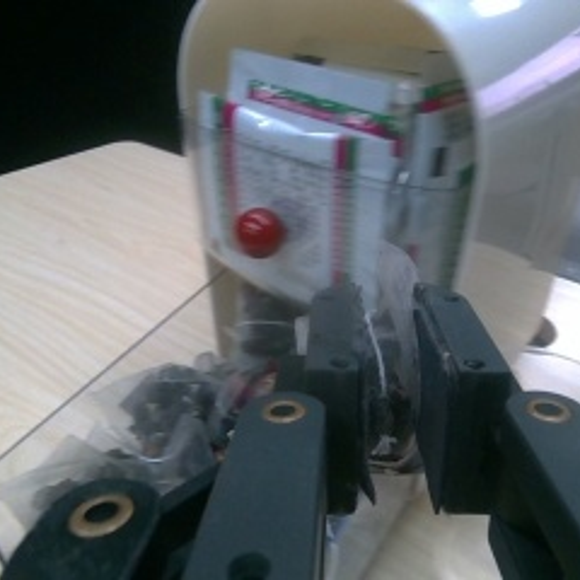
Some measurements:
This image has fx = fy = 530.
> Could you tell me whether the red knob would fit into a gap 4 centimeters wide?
Yes
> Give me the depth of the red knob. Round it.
The red knob lies at roughly 18 centimeters from the camera.
